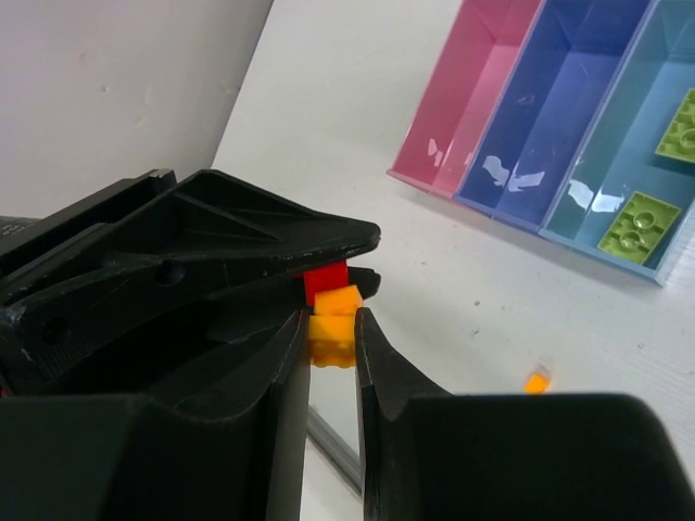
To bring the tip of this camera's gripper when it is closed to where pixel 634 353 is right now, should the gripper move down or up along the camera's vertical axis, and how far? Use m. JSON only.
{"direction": "down", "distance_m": 0.047}

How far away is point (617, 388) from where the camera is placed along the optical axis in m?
0.32

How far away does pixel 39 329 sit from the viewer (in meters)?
0.11

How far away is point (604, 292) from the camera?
0.33 metres

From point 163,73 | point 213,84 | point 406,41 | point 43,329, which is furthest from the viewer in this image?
point 213,84

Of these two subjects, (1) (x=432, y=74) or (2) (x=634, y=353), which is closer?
(2) (x=634, y=353)

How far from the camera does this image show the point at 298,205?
18.2 centimetres

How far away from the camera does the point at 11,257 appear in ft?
0.41

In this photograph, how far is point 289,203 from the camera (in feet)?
0.60

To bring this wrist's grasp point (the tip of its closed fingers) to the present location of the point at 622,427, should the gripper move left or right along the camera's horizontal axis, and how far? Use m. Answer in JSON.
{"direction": "right", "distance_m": 0.026}

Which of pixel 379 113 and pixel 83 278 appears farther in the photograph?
pixel 379 113

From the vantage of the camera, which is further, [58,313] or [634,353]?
[634,353]

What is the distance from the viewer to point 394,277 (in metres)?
0.46

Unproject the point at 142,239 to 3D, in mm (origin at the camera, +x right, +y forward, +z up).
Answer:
(-73, 151, 9)

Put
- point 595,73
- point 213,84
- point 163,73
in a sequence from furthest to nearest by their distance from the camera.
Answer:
point 213,84, point 163,73, point 595,73

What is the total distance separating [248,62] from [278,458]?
849 mm

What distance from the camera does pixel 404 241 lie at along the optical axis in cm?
45.7

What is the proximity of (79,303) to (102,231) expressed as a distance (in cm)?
3.1

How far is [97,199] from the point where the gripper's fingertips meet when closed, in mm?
99

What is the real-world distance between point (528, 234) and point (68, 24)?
2.175 feet

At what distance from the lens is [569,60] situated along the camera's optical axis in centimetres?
36.7

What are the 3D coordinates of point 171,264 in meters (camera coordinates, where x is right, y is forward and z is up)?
(-0.056, 0.135, 0.000)

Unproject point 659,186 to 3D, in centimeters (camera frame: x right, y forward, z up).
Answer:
(22.8, 31.2, 5.7)

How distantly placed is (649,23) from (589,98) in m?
0.08

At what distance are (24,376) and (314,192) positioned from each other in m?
0.46

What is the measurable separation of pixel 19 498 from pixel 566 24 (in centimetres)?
42.2

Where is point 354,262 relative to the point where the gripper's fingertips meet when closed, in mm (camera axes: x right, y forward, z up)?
(11, 348, 21)
